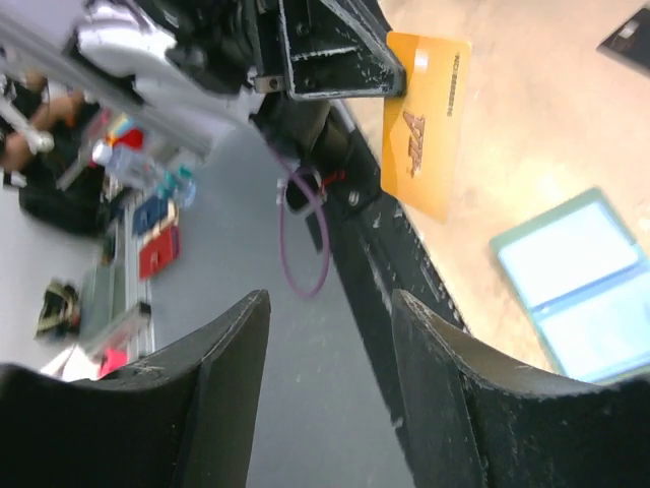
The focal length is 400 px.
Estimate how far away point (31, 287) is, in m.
2.282
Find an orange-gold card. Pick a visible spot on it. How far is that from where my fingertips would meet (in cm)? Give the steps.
Where the fingertips would meet: at (329, 298), depth ≈ 14.9 cm
Orange-gold card: at (423, 119), depth ≈ 19.0 cm
Ahead = object depth − fingertip depth = 19.0 − 14.9 = 4.1 cm
Right of the fingertips ≈ 4.4 cm
Down from the fingertips ≈ -8.0 cm
Straight-line distance = √(ahead² + right² + down²) = √(4.1² + 4.4² + (-8.0)²) = 10.0 cm
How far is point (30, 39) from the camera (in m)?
0.564
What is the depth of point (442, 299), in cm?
41.7
